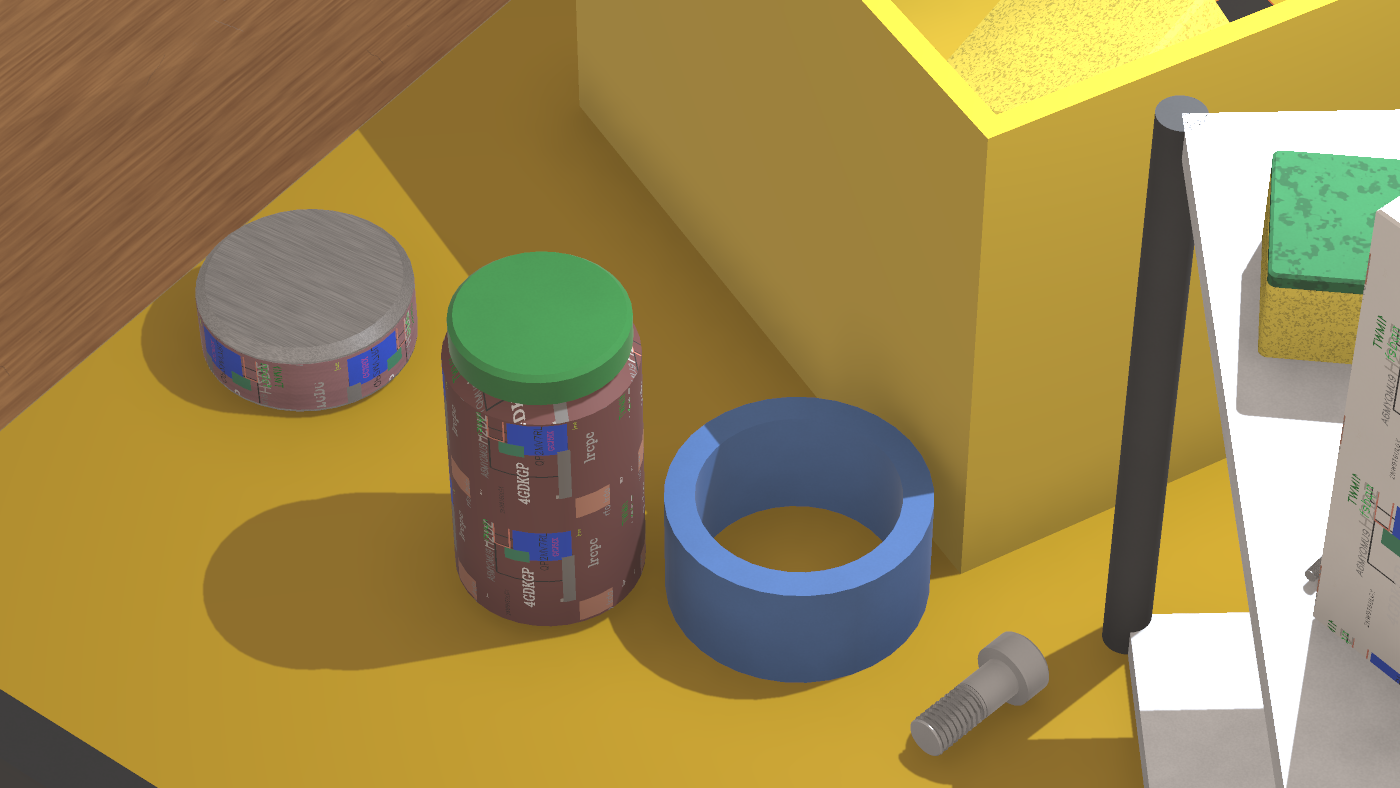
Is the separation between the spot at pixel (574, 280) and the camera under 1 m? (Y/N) N
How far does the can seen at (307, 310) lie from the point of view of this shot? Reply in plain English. The depth of the can seen at (307, 310) is 1.59 m.
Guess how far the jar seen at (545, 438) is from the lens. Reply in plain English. By my estimate, the jar seen at (545, 438) is 1.44 m from the camera.
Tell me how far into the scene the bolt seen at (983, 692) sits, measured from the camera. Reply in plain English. From the viewpoint of this photo, the bolt seen at (983, 692) is 1.47 m away.
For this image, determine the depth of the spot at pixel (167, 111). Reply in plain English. The z-distance from the camera to the spot at pixel (167, 111) is 2.94 m.
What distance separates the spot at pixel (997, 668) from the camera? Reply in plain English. Along the camera's viewing axis, the spot at pixel (997, 668) is 1.48 m out.
